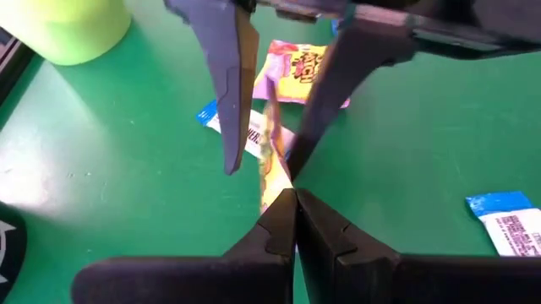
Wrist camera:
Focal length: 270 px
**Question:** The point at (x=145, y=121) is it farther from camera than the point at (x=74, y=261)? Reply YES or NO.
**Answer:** YES

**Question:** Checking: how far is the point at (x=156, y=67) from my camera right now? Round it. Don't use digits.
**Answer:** eleven inches

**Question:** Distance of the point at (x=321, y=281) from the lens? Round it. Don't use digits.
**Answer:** three inches

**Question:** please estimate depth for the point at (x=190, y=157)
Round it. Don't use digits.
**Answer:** nine inches

